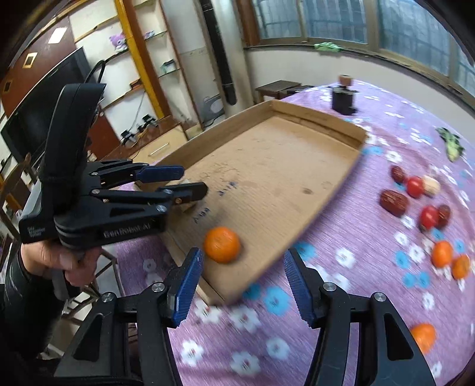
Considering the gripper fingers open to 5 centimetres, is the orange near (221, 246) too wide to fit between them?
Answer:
Nope.
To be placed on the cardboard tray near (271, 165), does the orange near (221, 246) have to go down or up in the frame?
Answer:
Up.
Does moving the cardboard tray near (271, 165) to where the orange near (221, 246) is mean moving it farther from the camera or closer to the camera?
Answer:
Closer.
